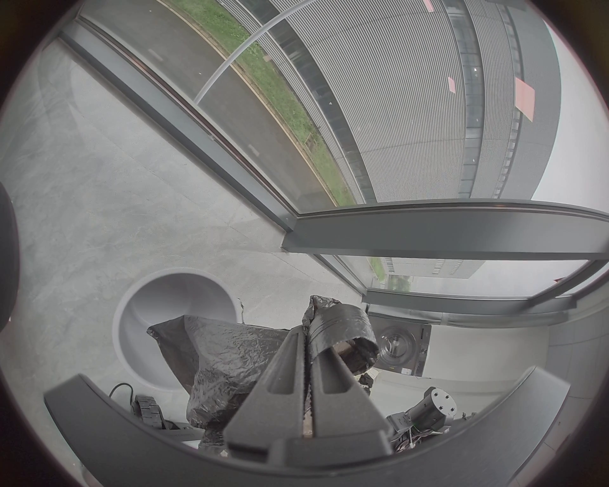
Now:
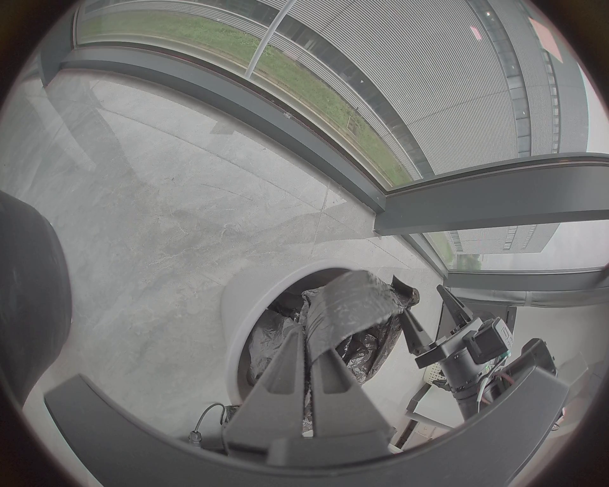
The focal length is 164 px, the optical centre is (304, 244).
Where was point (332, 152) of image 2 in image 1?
[247, 175]
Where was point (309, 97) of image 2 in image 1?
[233, 124]
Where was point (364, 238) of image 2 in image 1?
[270, 252]
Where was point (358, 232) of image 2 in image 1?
[264, 246]
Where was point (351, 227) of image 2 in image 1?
[257, 242]
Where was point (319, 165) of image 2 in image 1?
[234, 185]
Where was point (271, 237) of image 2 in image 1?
[176, 242]
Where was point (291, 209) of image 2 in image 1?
[198, 220]
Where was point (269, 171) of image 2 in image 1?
[185, 185]
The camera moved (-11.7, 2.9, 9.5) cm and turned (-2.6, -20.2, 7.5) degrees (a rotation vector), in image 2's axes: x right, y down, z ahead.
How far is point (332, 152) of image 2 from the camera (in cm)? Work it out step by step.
In image 1: (247, 175)
Lens distortion: too large to triangulate
Depth ≈ 44.0 cm
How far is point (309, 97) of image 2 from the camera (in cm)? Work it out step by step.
In image 1: (233, 124)
Lens distortion: too large to triangulate
Depth ≈ 32.5 cm
